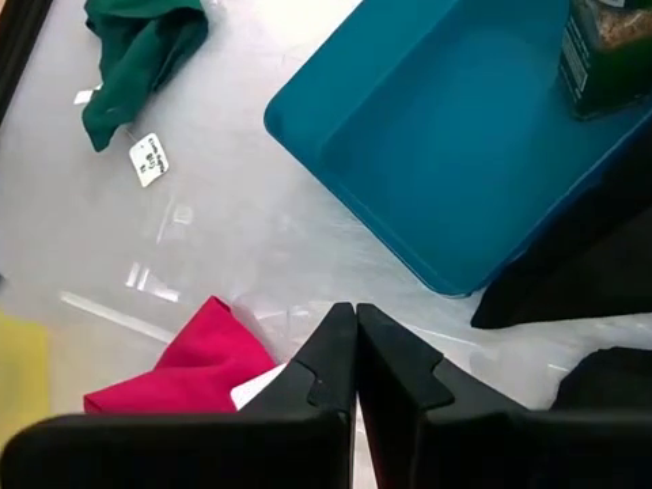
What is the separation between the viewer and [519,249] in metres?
0.283

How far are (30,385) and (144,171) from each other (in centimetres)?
22.8

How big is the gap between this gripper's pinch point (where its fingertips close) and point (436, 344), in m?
0.200

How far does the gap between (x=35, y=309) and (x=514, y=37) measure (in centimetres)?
50.1

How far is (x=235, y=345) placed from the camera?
33.7cm

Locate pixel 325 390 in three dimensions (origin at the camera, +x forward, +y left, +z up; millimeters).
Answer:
(63, 0, -21)

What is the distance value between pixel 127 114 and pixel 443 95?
0.291m

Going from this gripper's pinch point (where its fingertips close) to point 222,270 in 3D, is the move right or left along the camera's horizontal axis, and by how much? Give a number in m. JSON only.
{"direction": "left", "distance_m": 0.095}

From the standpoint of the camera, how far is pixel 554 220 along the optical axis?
28.1 cm

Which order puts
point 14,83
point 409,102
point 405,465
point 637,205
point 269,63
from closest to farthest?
point 405,465 < point 637,205 < point 409,102 < point 269,63 < point 14,83

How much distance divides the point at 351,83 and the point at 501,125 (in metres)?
0.114

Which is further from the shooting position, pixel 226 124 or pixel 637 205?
pixel 226 124

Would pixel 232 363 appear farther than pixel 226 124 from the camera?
No

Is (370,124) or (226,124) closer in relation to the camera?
(370,124)

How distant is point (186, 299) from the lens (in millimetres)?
376

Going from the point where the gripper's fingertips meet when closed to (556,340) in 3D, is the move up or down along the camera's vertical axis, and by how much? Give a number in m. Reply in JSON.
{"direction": "down", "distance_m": 0.039}

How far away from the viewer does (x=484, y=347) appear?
281 millimetres

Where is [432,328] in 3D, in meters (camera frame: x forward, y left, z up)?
(0.295, -0.071, -0.056)

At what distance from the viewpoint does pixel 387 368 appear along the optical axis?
0.239ft

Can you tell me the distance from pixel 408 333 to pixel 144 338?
34.9cm

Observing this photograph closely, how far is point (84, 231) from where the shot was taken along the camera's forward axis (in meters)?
0.444

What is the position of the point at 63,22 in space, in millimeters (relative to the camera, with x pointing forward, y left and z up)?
(552, 335, 283)

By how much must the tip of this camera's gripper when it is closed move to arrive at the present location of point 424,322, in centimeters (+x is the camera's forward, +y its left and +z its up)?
(18.9, -5.8, -3.4)

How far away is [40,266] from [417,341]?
0.491 meters

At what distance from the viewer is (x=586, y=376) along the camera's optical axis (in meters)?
0.245

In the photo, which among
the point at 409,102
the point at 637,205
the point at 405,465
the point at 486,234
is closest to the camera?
the point at 405,465

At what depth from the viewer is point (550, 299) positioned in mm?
262
